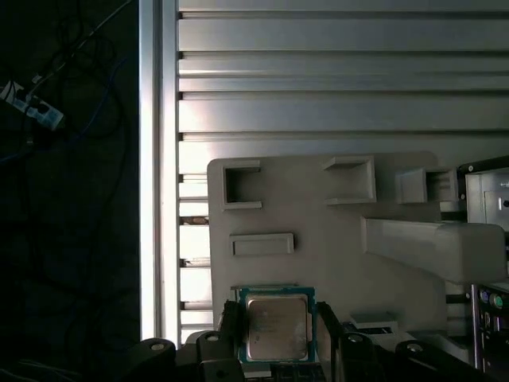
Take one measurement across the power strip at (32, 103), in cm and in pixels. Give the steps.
True size ≈ 7.4 cm
Edge pixels: (26, 114), (37, 97)
Apparent size = √((37 - 26)² + (114 - 97)²) = 20 px
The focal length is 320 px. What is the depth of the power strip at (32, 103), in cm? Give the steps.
Depth = focal length × true size / apparent size = 320 × 7.4 / 20 = 118.4 cm
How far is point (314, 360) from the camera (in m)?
0.15
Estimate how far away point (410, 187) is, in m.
0.27
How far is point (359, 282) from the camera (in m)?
0.29
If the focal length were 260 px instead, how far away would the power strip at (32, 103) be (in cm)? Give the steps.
Depth = focal length × true size / apparent size = 260 × 7.4 / 20 = 96.2 cm
